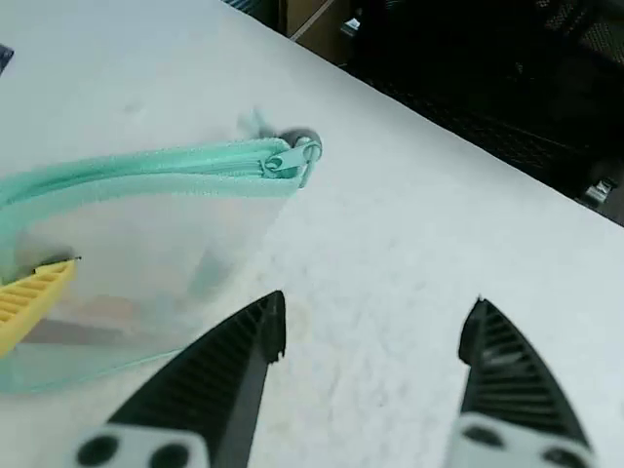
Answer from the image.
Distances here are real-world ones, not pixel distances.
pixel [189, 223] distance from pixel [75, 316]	117 mm
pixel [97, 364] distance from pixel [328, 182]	258 mm
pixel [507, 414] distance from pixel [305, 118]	441 mm
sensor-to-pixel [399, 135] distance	498 mm
